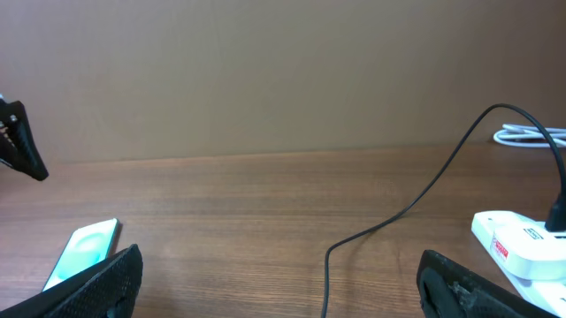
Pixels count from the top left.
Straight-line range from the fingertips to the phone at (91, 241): 430 mm.
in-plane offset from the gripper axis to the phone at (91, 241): 277 mm to the left, 212 mm down.
